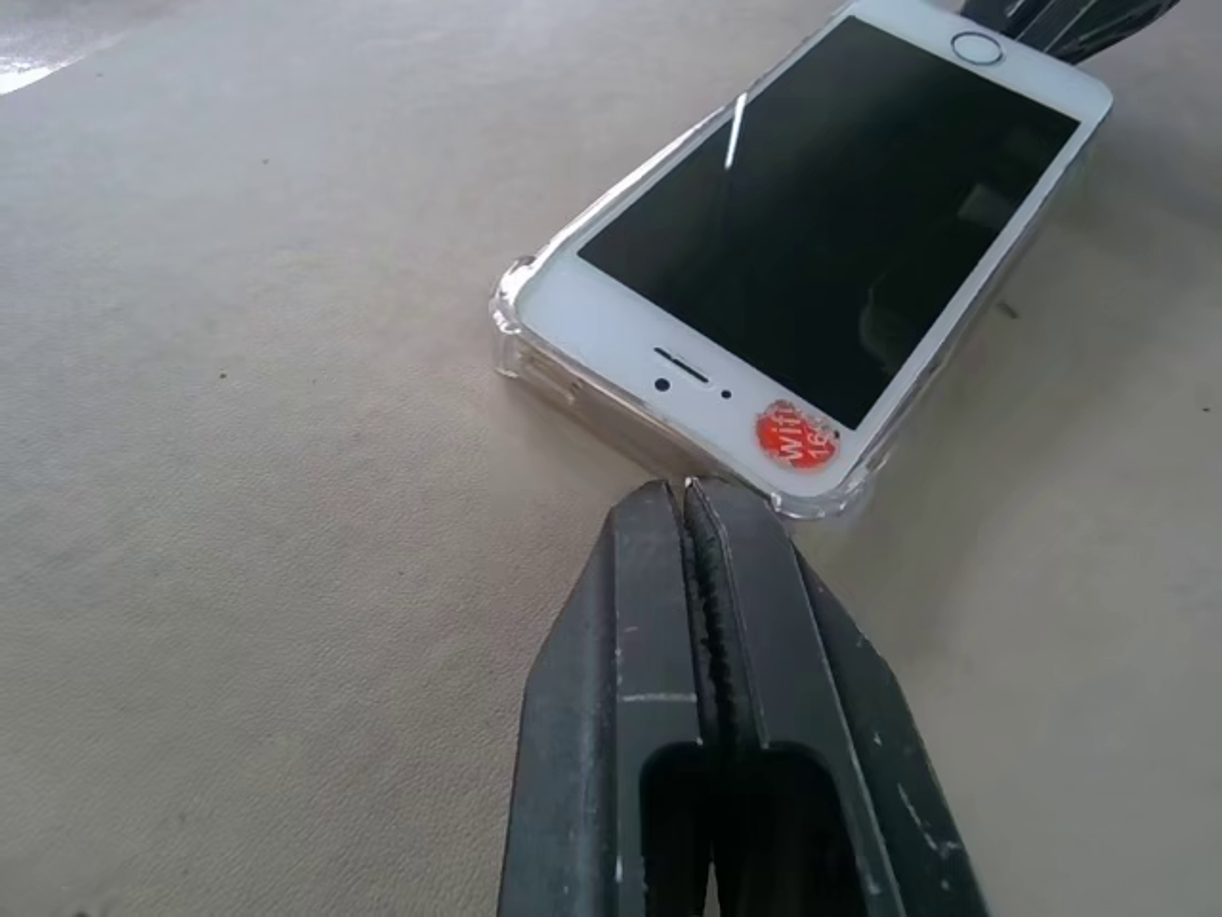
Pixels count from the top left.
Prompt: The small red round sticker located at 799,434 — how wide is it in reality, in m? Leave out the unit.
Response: 0.011

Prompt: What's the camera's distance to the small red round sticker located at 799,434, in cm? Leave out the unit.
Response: 10.7

